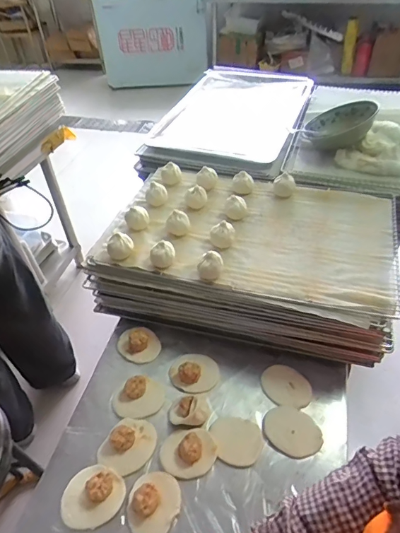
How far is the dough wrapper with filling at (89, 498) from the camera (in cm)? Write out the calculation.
Edge pixels: (61, 497), (125, 497)
Actual size ≈ 9.8 cm
Apparent size = 125 - 61 = 64 px
Focal length ≈ 400 px
Distance = focal length · actual size / apparent size = 400 · 9.8 / 64 = 61.3 cm
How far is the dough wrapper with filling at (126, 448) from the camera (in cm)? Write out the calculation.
Edge pixels: (146, 420), (113, 469)
Actual size ≈ 9.9 cm
Apparent size = √((146 - 113)² + (469 - 420)²) = 59 px
Distance = focal length · actual size / apparent size = 400 · 9.9 / 59 = 67.1 cm
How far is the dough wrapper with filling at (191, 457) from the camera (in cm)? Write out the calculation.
Edge pixels: (159, 454), (217, 454)
Actual size ≈ 9.6 cm
Apparent size = 217 - 159 = 58 px
Distance = focal length · actual size / apparent size = 400 · 9.6 / 58 = 66.2 cm
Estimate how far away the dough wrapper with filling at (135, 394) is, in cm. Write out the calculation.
Edge pixels: (112, 397), (165, 397)
Actual size ≈ 9.7 cm
Apparent size = 165 - 112 = 53 px
Distance = focal length · actual size / apparent size = 400 · 9.7 / 53 = 73.2 cm
